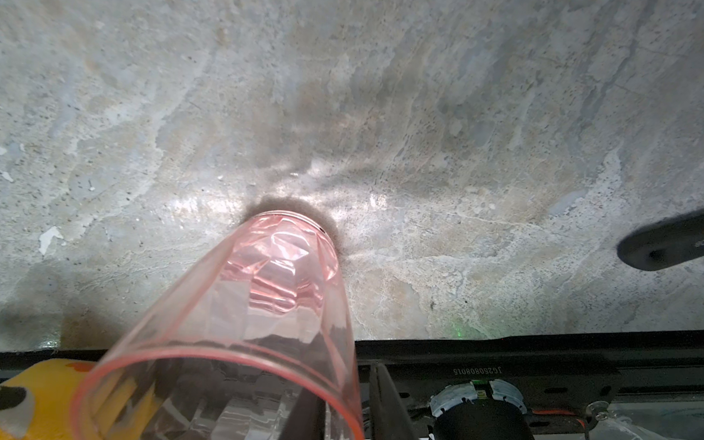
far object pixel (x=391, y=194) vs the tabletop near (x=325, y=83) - pixel (x=391, y=194)
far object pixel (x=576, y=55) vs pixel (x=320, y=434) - pixel (x=576, y=55)
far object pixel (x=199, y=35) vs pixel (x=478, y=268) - pixel (x=478, y=268)
